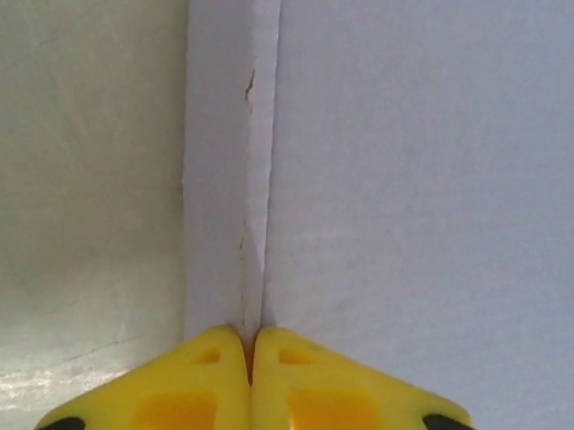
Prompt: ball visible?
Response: no

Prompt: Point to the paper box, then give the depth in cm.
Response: (474, 185), 11 centimetres

